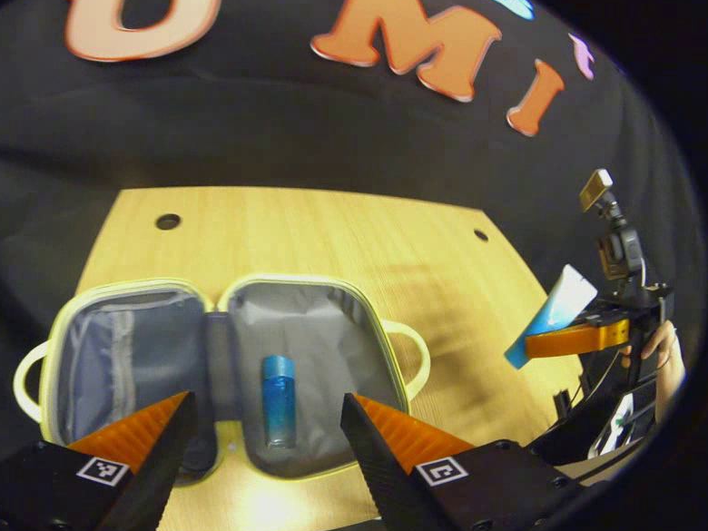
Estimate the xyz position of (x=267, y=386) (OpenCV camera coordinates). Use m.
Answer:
(-0.092, 0.158, 0.296)

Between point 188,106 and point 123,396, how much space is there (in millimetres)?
515

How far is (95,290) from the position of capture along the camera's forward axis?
0.832 feet

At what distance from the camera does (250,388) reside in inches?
11.72

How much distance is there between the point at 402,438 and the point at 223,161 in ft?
1.962

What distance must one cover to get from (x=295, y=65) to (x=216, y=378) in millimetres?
516

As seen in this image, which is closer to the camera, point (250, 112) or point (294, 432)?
point (294, 432)

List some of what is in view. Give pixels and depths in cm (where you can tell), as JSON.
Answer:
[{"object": "blue bottle", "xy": [279, 399], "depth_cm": 28.4}, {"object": "suitcase", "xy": [225, 372], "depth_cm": 25.5}, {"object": "wooden desk", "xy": [324, 226]}]

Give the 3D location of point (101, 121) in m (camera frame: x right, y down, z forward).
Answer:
(-0.432, -0.325, 0.319)

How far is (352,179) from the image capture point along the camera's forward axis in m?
0.652

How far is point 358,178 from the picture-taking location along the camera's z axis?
0.654 meters

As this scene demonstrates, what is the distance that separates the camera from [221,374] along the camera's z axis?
0.824 ft

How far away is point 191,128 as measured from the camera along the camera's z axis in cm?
41.9

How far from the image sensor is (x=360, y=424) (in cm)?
11.7

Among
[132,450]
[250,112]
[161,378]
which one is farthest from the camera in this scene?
[250,112]

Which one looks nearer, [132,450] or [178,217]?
[132,450]

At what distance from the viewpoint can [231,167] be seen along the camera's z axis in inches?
21.20

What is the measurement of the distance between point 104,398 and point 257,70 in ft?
1.848
